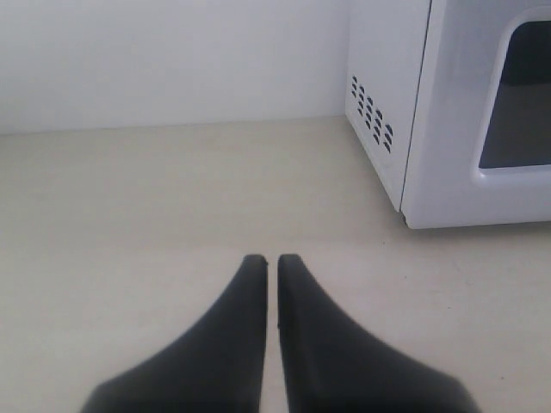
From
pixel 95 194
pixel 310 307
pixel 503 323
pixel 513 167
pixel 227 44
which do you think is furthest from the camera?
pixel 227 44

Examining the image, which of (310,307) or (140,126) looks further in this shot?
(140,126)

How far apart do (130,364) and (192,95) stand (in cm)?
42.3

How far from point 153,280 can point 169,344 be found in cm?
8.0

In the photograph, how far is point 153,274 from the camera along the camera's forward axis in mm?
381

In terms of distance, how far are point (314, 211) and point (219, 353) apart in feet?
1.302

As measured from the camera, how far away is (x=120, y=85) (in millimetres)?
619

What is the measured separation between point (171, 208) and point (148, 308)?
0.143 m

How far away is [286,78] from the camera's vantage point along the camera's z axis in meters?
0.630

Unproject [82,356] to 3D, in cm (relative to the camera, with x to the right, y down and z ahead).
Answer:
(-13.9, 12.3, 31.1)

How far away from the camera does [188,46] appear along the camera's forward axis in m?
0.594

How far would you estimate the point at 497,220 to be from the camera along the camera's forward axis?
393mm

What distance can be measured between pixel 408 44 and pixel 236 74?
0.996 ft

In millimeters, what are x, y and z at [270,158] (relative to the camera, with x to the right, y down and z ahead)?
(-4, -38, 563)

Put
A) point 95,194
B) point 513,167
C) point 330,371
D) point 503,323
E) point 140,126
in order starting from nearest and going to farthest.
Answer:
point 330,371
point 503,323
point 513,167
point 95,194
point 140,126

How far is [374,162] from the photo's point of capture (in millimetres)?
506

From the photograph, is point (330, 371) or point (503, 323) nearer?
point (330, 371)

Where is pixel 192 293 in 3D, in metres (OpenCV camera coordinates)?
(-0.069, 0.090, 0.361)

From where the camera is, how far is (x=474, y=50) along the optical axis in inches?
12.24

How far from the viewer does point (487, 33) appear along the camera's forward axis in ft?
1.000

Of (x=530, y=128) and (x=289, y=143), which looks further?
(x=289, y=143)

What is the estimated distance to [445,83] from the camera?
32.3 centimetres

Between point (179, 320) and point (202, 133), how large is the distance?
352 millimetres
